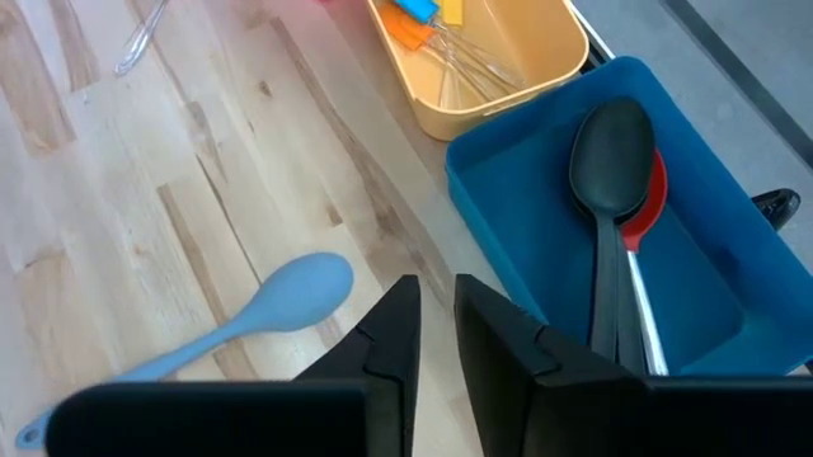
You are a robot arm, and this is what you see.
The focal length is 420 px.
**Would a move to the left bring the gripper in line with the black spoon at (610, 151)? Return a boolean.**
False

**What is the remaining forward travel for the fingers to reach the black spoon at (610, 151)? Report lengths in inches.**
9.6

